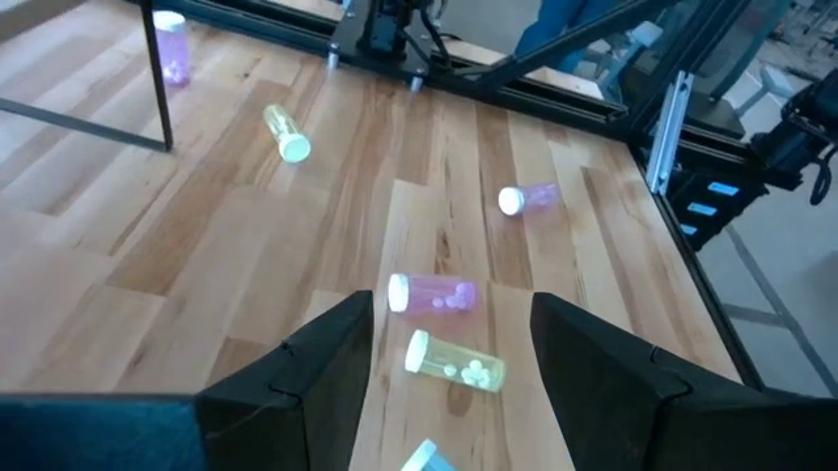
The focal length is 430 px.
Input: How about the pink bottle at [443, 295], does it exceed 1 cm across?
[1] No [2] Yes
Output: 2
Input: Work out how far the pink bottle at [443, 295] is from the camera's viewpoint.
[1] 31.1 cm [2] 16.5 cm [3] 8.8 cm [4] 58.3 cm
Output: 1
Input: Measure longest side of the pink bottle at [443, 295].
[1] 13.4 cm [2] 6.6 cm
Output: 2
